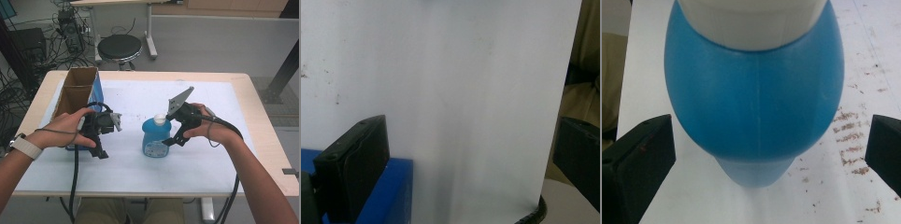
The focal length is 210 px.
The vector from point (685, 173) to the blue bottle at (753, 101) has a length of 178 millimeters.
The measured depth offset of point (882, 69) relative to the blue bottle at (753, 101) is 196 millimeters.
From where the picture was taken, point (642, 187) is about 69 millimeters away.
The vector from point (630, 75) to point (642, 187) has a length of 212 millimeters.
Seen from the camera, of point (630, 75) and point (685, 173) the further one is point (630, 75).
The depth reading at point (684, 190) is 196 millimeters.
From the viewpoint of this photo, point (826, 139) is 213 millimeters away.
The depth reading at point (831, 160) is 205 millimeters.
